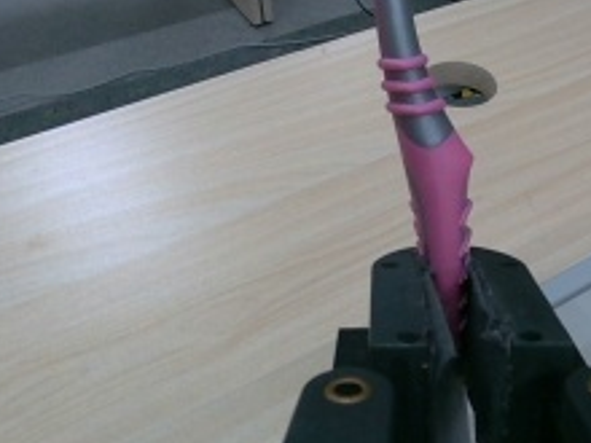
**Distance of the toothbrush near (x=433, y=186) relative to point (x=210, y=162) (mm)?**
250 mm

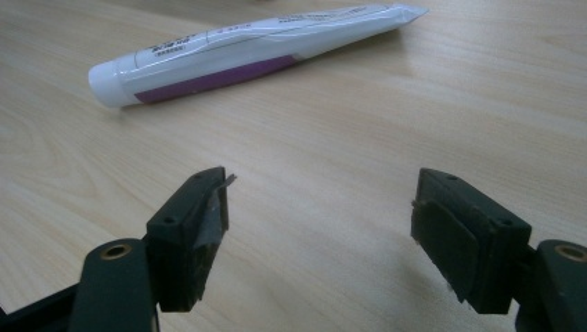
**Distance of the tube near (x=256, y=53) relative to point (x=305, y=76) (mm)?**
32 mm

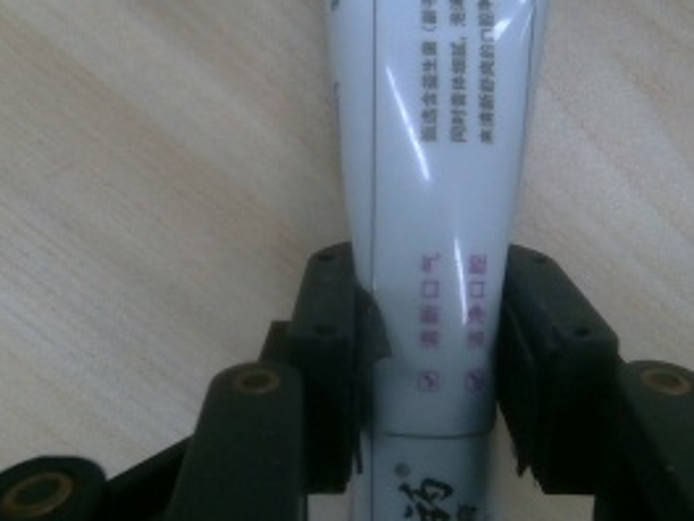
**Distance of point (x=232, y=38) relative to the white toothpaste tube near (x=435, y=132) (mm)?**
52 mm

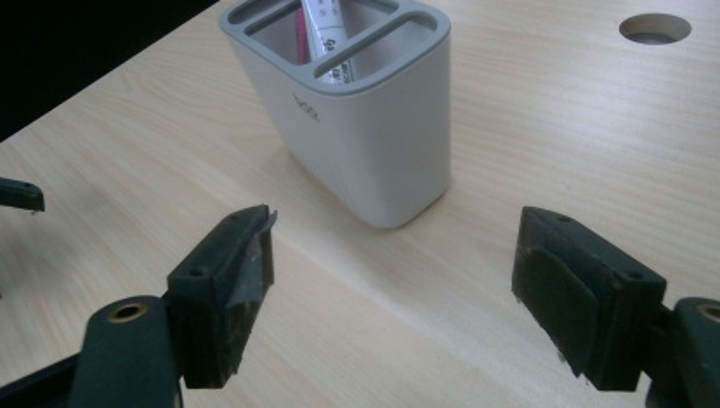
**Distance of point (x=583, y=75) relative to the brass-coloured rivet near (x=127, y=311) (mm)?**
342 mm

